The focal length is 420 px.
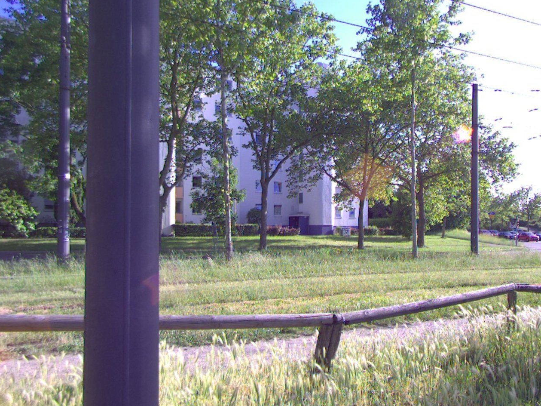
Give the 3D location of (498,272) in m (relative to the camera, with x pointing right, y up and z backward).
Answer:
(6.59, -1.93, -11.87)

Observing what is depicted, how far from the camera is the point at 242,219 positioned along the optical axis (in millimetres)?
50416

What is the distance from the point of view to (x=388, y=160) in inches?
1314

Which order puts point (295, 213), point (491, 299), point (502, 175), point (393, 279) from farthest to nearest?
point (295, 213) > point (502, 175) > point (393, 279) > point (491, 299)

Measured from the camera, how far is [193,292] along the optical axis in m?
8.22

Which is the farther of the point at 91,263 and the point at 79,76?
the point at 91,263

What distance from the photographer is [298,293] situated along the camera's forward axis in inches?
326

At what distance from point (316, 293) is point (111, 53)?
733 centimetres

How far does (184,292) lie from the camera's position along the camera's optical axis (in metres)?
8.14

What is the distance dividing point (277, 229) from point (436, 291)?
3842cm

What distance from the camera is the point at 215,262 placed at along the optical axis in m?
14.5

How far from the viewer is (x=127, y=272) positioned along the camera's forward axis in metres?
10.8

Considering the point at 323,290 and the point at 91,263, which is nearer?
the point at 323,290

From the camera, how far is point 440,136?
27464 mm

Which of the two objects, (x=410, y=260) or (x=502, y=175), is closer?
(x=410, y=260)

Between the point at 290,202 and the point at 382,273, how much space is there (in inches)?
1663

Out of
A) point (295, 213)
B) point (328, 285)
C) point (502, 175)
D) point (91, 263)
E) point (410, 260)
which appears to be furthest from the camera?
point (295, 213)

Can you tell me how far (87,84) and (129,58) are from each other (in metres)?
0.21

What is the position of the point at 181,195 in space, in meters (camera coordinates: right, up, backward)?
(-9.54, 0.75, -46.52)

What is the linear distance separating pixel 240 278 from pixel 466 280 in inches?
225

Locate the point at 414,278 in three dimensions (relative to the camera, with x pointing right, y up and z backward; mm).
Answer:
(3624, -1833, -10442)

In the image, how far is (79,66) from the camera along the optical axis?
189 cm

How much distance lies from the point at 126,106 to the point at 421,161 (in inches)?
1516
